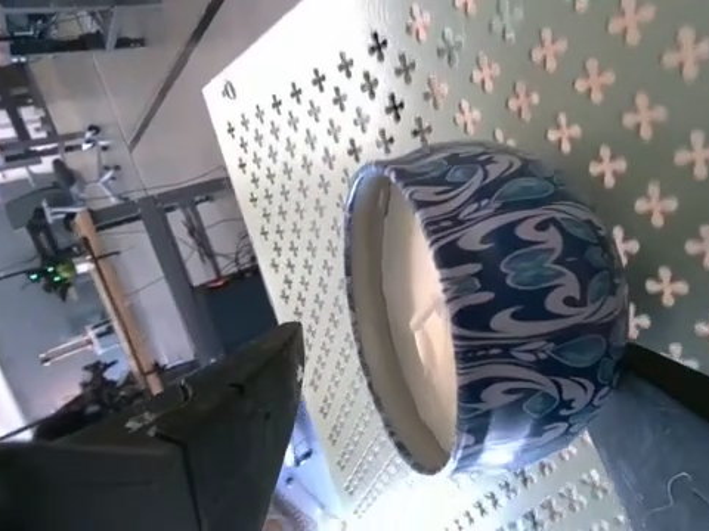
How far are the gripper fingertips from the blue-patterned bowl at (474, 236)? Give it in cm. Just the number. 4.0
